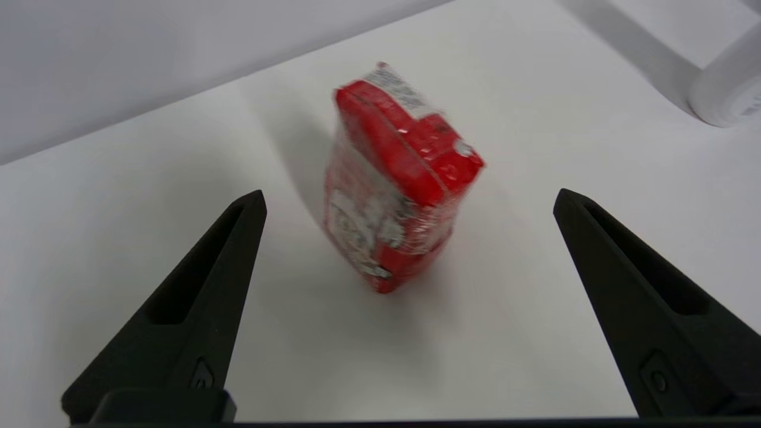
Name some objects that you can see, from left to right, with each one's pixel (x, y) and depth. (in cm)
- red plastic package: [398, 175], 11.3 cm
- white bottle: [727, 93], 23.5 cm

